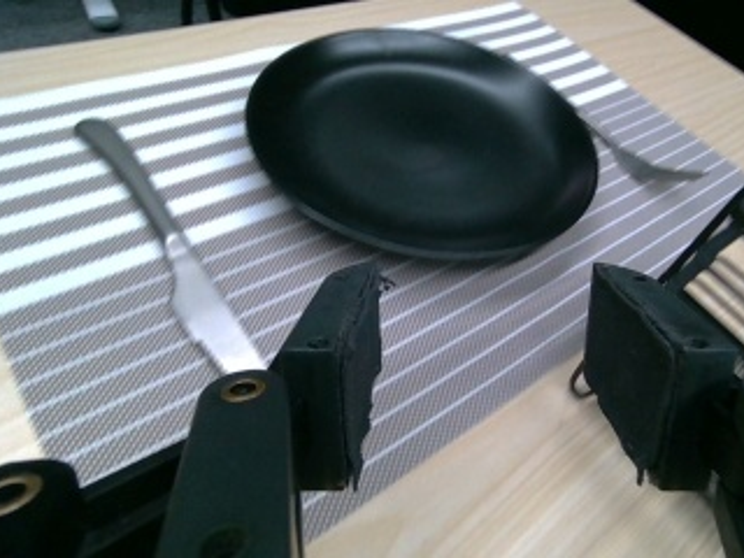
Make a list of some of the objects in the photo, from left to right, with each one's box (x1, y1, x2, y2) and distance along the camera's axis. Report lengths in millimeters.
- silver knife: [74, 119, 265, 374], 228 mm
- black plate: [246, 30, 598, 260], 315 mm

